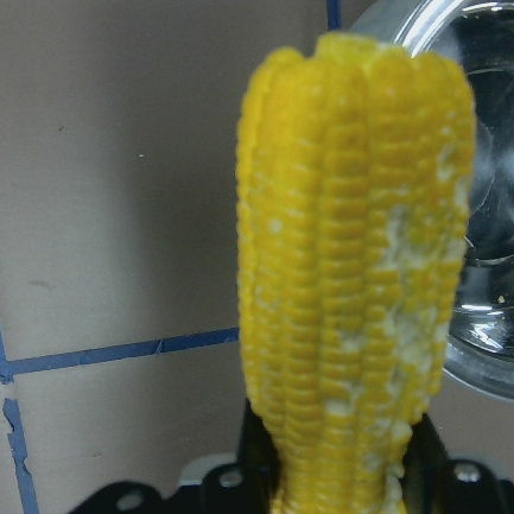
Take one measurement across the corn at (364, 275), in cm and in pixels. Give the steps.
Real size ≈ 4.9 cm
Opposite edges: (238, 269), (458, 280)
Size in the image = √((458 − 238)² + (280 − 269)²) = 220 px
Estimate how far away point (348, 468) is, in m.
0.131
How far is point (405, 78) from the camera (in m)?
0.106
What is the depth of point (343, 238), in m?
0.110
